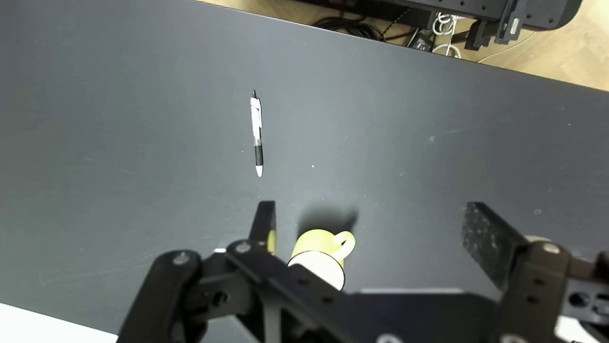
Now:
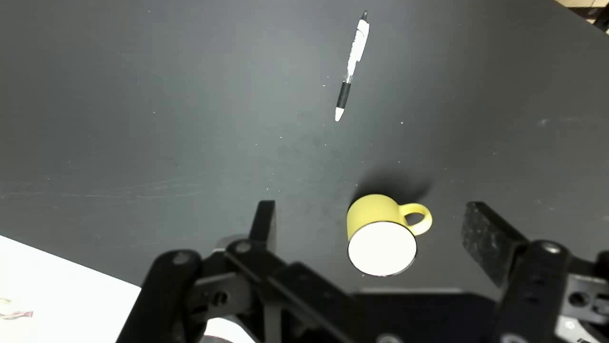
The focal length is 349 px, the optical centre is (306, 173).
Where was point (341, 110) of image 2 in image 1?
[260, 167]
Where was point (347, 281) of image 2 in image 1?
hidden
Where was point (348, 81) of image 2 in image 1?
[258, 144]
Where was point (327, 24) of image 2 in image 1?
[229, 107]
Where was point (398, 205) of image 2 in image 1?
[333, 235]
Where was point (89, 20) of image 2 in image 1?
[72, 145]
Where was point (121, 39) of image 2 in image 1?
[95, 152]
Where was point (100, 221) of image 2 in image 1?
[111, 293]
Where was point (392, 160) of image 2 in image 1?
[316, 198]
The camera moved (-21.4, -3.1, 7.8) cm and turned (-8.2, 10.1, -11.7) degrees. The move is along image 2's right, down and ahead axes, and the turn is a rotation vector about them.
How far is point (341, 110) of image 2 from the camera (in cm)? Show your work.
Same point in image 1: (260, 167)
Lens distortion: small
Corrected for the turn = (260, 167) rotated by (8.2, -10.1, 11.7) degrees = (202, 99)
Parallax in x = 202 − 341 = -139 px
Pixels from centre = 202 − 306 = -104 px
Depth = (focal length × move right − pixels from centre × move ahead) ÷ parallax = (349 × (-21.4) − (-104) × 7.8) ÷ (-139) = (-7468.6 − (-811.2)) ÷ (-139) = -6657.4 ÷ (-139) = 47.9 cm
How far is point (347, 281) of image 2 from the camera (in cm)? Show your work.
Same point in image 1: hidden, so can't triangulate
Estimated depth ≈ 62.6 cm
